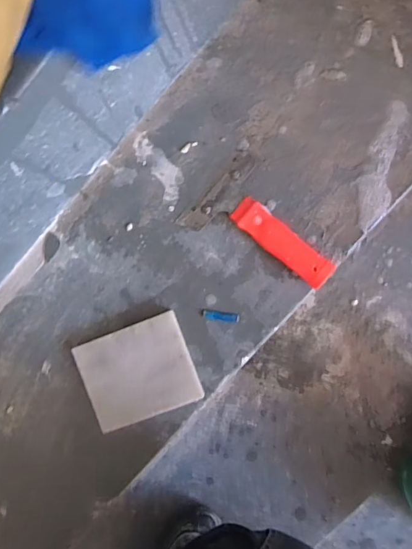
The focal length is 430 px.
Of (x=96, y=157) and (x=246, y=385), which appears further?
(x=246, y=385)

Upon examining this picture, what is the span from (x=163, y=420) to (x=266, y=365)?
8.18 inches

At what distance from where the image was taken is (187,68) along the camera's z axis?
46.9 cm

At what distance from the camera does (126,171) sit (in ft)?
1.58

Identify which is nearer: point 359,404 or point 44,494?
point 44,494

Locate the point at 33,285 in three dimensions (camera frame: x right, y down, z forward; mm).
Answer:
(-198, 13, 496)

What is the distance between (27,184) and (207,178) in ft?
0.59

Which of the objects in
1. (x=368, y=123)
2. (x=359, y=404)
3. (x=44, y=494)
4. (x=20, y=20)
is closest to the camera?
(x=20, y=20)

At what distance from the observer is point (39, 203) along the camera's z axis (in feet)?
1.46

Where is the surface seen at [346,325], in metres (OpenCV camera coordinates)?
(0.201, 0.073, 0.611)

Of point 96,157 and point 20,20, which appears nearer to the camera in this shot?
point 20,20

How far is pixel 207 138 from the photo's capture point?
0.47m

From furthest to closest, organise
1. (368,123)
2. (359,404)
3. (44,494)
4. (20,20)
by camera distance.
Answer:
(359,404)
(44,494)
(368,123)
(20,20)

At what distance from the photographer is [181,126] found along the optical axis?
1.556 feet

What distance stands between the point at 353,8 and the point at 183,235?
0.29 m

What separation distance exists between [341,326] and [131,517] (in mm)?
438

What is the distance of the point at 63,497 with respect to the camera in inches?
19.39

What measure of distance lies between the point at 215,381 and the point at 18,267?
25.9cm

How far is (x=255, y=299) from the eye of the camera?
0.46m

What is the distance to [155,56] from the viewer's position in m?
0.42

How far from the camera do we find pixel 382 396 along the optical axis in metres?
0.60

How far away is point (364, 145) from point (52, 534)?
21.98 inches

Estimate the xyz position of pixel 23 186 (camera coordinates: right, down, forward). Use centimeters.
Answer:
(-16.9, -8.1, 40.5)
